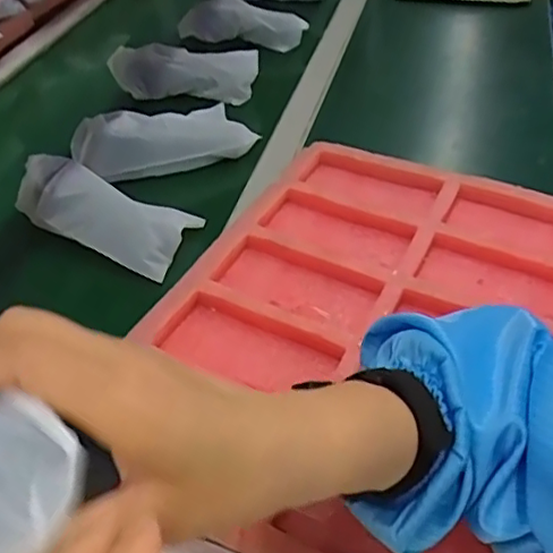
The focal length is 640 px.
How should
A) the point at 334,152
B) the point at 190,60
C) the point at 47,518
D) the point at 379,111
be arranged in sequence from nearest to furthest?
the point at 47,518
the point at 334,152
the point at 190,60
the point at 379,111

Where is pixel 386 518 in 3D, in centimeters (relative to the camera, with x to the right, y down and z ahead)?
(5.9, 12.8, 34.0)

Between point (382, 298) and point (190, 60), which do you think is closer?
point (382, 298)

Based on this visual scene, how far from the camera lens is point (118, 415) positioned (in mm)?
220

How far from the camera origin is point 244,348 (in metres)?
0.524

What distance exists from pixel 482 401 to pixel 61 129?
92.8 centimetres

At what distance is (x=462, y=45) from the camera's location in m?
1.015

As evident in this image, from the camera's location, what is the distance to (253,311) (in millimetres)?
527

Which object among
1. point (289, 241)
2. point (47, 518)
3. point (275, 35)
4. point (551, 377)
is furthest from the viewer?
point (275, 35)

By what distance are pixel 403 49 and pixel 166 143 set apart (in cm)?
58.8

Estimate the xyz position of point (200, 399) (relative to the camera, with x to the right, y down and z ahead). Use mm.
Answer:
(-29, 46, 243)

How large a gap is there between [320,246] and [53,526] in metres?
0.424

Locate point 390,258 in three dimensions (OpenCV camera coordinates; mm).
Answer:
(105, -16, 588)

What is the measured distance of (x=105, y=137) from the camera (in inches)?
26.88

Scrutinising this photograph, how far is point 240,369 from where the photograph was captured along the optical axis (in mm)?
508

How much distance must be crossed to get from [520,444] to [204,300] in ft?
0.968

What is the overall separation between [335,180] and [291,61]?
0.320 m

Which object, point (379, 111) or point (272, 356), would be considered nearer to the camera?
point (272, 356)

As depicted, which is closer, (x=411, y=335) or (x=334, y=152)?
(x=411, y=335)

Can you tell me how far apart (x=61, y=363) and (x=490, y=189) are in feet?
1.671

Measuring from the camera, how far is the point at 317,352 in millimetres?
510

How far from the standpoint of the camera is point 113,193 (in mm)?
610

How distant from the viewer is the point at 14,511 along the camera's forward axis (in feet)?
0.635
